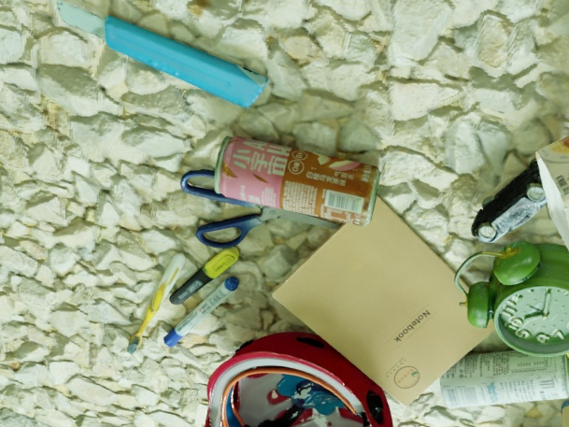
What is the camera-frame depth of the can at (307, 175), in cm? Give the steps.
Edges: (216, 164), (376, 198)
Physical size across the view: about 15.2 cm
Size in the image = sqrt((376 - 216)^2 + (198 - 164)^2) = 164 px
Focal length: about 860 px
Depth = focal length * physical size / size in the image = 860 * 15.2 / 164 = 79.7 cm
